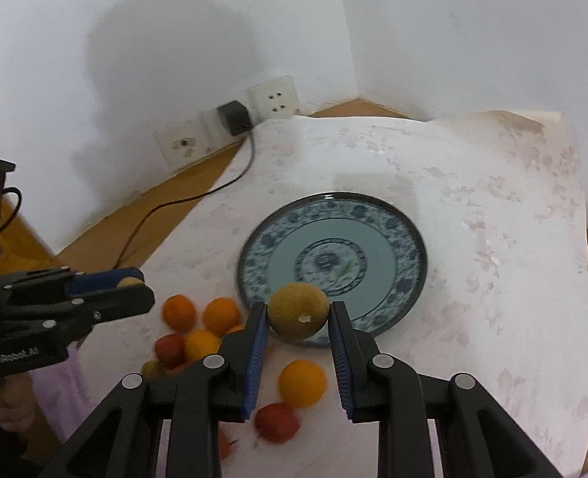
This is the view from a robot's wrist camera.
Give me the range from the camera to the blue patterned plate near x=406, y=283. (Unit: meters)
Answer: 0.217m
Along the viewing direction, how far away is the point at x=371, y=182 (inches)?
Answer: 13.1in
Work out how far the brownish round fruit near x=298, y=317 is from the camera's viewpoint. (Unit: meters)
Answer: 0.109m
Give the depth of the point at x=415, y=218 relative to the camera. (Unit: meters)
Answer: 0.278m
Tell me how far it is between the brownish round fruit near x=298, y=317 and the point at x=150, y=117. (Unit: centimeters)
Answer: 44.5cm
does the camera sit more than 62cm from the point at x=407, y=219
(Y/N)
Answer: N
